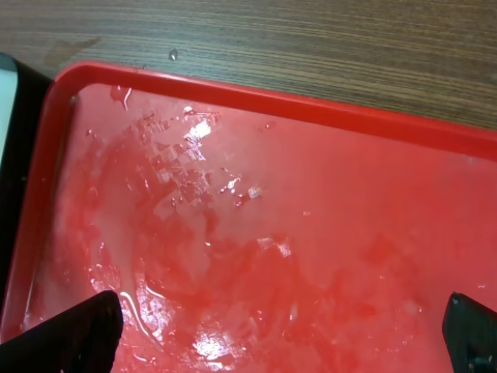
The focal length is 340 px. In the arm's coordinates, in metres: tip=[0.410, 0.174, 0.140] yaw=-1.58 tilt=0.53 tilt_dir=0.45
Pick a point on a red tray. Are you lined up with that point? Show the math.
Red tray: at (284, 219)
Spot straight below the gripper: (336, 244)
Gap right in the image ≈ -0.038 m
Gap up in the image ≈ 0.018 m
Image right, in the arm's axes = (cos(yaw), sin(yaw)) = (cos(-1.58), sin(-1.58)) = (-0.009, -1.000)
Image up, in the arm's axes = (-sin(yaw), cos(yaw)) = (1.000, -0.009)
Move = gap right * image right + gap up * image up = -0.038 * (-0.009, -1.000) + 0.018 * (1.000, -0.009) = (0.018, 0.038) m
Target = tip + move = (0.410, 0.174) + (0.018, 0.038) = (0.428, 0.212) m
Distance to move = sqrt(0.018^2 + 0.038^2) = 0.042 m
Lined up (within 0.02 m)? 0.042 >= 0.02, so no
